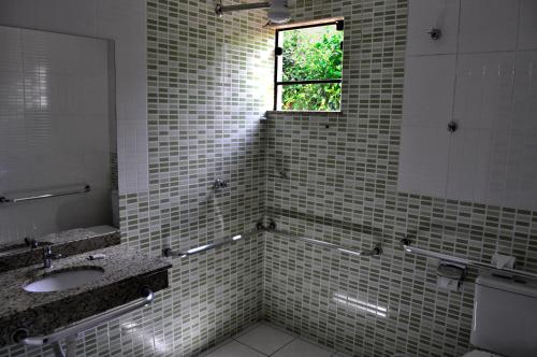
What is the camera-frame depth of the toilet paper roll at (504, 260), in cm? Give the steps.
Edge pixels: (491, 259), (515, 264)
True size across the line of sight: about 12.4 cm
Apparent size = sqrt((515 - 491)^2 + (264 - 259)^2) = 25 px
Focal length: about 440 px
Distance = focal length * true size / apparent size = 440 * 12.4 / 25 = 218.2 cm
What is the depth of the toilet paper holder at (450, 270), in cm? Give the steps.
Edge pixels: (437, 267), (466, 274)
True size across the line of sight: about 16.6 cm
Apparent size = sqrt((466 - 437)^2 + (274 - 267)^2) = 30 px
Distance = focal length * true size / apparent size = 440 * 16.6 / 30 = 243.5 cm
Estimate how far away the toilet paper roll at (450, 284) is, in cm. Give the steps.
Edge pixels: (436, 280), (460, 285)
True size across the line of sight: about 13.3 cm
Apparent size = sqrt((460 - 436)^2 + (285 - 280)^2) = 25 px
Distance = focal length * true size / apparent size = 440 * 13.3 / 25 = 234.1 cm
